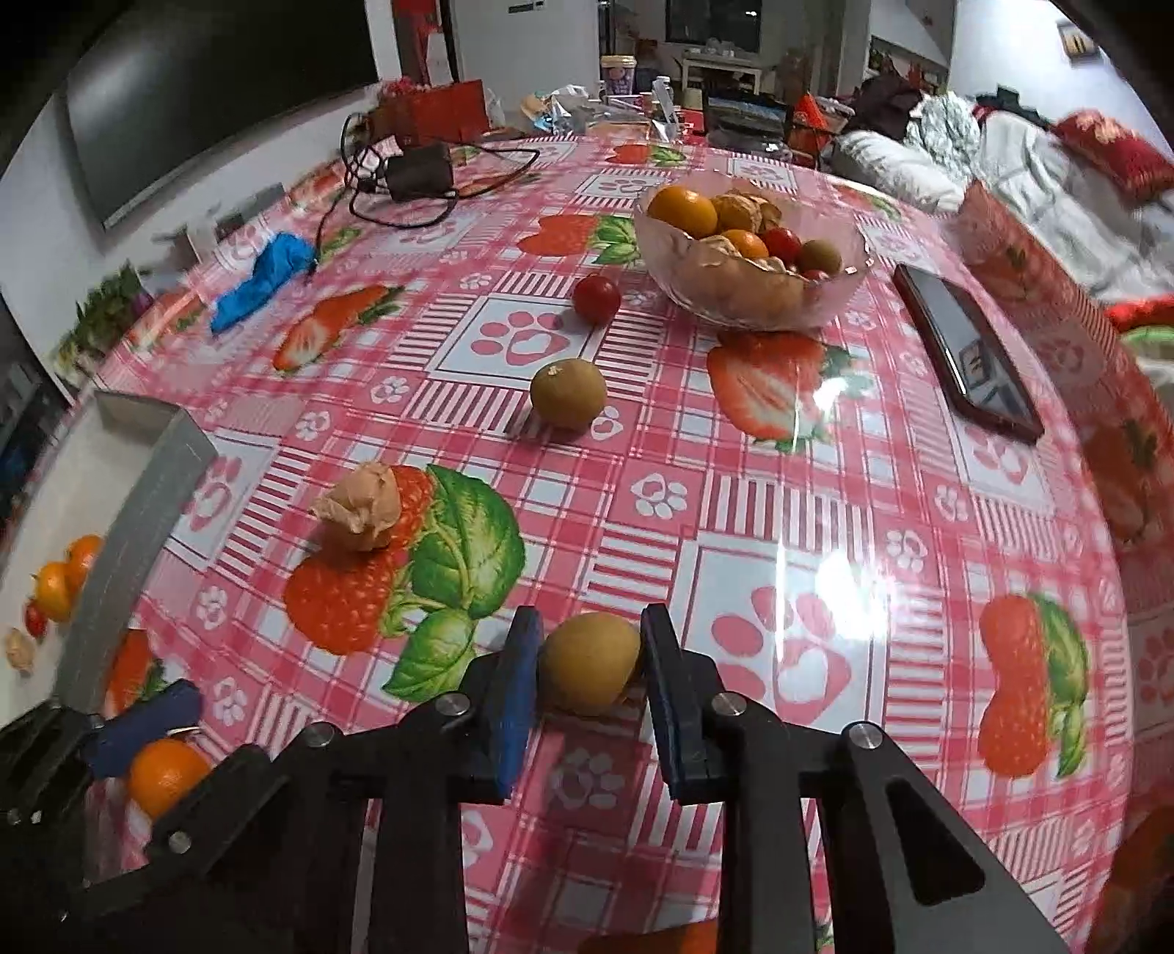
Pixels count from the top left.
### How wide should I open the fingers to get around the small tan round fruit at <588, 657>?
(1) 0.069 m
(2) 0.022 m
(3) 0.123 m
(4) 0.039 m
2

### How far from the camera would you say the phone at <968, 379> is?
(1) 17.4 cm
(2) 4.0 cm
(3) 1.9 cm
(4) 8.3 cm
1

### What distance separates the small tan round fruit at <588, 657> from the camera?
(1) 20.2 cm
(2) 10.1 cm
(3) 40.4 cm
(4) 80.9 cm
2

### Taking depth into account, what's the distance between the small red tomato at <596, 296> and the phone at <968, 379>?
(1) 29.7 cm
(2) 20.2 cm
2

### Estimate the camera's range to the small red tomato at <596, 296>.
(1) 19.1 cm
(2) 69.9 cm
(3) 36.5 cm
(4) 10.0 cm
1

